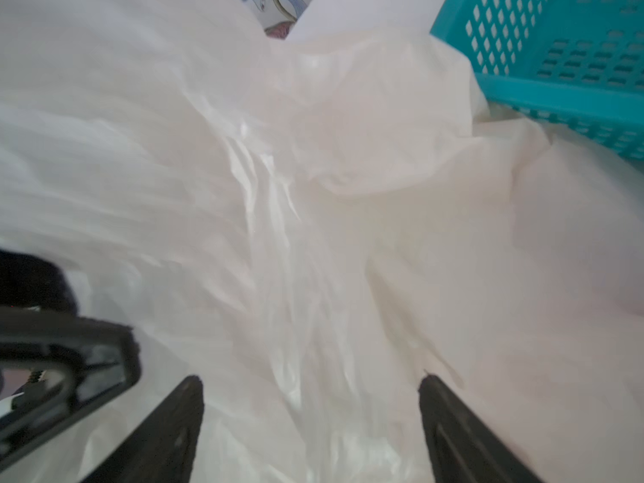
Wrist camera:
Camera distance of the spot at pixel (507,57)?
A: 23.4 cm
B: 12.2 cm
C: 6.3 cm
A
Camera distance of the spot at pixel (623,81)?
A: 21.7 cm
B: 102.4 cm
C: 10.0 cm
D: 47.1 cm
A
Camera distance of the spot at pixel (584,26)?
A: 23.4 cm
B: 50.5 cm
A
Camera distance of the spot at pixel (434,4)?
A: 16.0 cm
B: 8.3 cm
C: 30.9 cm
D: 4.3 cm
C
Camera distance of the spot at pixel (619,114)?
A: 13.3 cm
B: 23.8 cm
A
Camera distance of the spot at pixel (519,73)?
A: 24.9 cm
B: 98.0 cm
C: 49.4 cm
A
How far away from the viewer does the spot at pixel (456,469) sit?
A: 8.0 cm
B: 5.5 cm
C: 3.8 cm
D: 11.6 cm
A
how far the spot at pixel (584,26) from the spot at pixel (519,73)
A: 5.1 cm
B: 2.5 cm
A
